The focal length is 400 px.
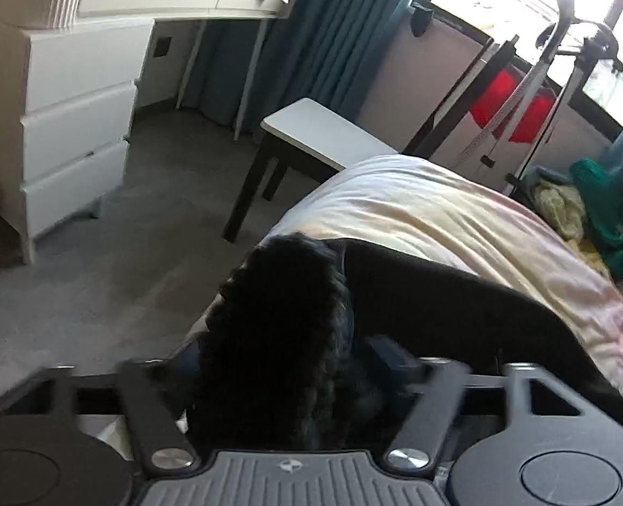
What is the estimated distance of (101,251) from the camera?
3.380ft

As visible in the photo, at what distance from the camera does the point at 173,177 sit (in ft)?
4.573

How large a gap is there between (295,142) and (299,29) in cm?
78.1

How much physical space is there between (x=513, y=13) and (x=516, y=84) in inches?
28.16

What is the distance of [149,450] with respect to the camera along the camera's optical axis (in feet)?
0.202

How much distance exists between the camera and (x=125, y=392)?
7.8 centimetres

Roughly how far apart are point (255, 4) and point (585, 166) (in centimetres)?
136.2

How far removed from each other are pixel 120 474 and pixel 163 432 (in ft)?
0.048

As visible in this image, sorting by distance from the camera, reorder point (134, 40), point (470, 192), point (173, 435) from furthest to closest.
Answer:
point (134, 40) > point (470, 192) > point (173, 435)

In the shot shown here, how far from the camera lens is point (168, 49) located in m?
1.454

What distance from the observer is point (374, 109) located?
1650 millimetres

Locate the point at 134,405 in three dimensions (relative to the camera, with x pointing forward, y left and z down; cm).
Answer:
(7.4, 3.6, 3.2)

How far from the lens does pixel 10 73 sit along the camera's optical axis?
1.813 feet

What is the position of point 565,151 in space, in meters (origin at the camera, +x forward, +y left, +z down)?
(1.466, -1.109, -0.434)

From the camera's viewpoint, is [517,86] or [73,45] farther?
[517,86]

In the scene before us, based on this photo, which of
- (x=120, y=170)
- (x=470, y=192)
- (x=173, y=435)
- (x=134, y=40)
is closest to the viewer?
(x=173, y=435)

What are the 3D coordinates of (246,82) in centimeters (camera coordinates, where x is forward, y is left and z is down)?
(157.1, 26.9, -71.6)

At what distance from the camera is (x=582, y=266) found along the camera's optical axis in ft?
1.659

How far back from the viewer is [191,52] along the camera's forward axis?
1566 millimetres

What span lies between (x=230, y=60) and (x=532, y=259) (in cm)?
155.4

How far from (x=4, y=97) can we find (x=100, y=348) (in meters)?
0.603

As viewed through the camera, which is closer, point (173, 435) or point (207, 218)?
point (173, 435)

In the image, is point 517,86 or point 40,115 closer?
point 40,115
